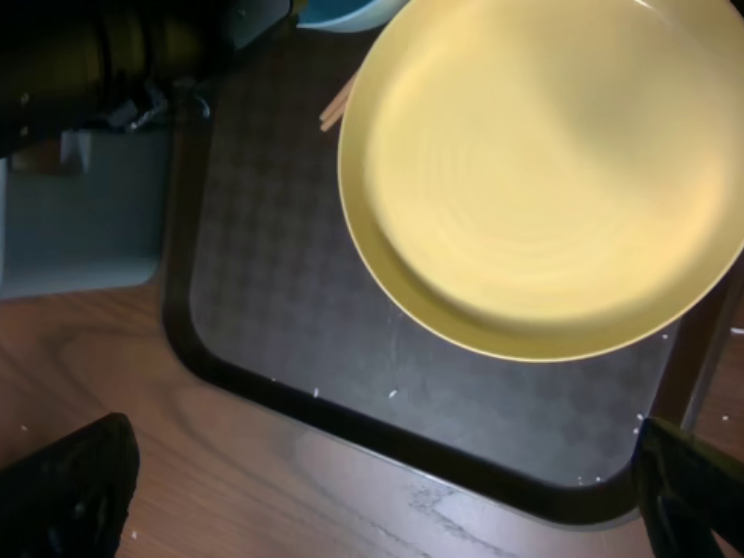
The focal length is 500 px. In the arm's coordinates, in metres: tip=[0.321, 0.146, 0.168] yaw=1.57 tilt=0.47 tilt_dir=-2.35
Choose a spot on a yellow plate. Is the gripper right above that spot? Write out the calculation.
Yellow plate: at (557, 152)
Going straight down, the gripper lands at: (494, 313)
Gap right in the image ≈ 0.027 m
Gap up in the image ≈ 0.079 m
Image right, in the arm's axes = (cos(yaw), sin(yaw)) = (cos(1.57), sin(1.57)) = (0.001, 1.000)
Image up, in the arm's axes = (-sin(yaw), cos(yaw)) = (-1.000, 0.001)
Move = gap right × image right + gap up × image up = 0.027 × (0.001, 1.000) + 0.079 × (-1.000, 0.001) = (-0.079, 0.027) m
Goal = tip + move = (0.321, 0.146) + (-0.079, 0.027) = (0.242, 0.173) m
Length of the move = √((-0.079)² + 0.027²) = 0.083 m
Lined up (within 0.02 m)? 0.083 ≥ 0.02, so no
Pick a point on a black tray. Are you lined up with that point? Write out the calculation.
Black tray: at (287, 330)
Going straight down, the gripper lands at: (494, 313)
Gap right in the image ≈ -0.122 m
Gap up in the image ≈ -0.019 m
Image right, in the arm's axes = (cos(yaw), sin(yaw)) = (cos(1.57), sin(1.57)) = (0.001, 1.000)
Image up, in the arm's axes = (-sin(yaw), cos(yaw)) = (-1.000, 0.001)
Move = gap right × image right + gap up × image up = -0.122 × (0.001, 1.000) + (-0.019) × (-1.000, 0.001) = (0.019, -0.122) m
Goal = tip + move = (0.321, 0.146) + (0.019, -0.122) = (0.340, 0.024) m
Length of the move = √(0.019² + (-0.122)²) = 0.123 m
Lined up (within 0.02 m)? 0.123 ≥ 0.02, so no
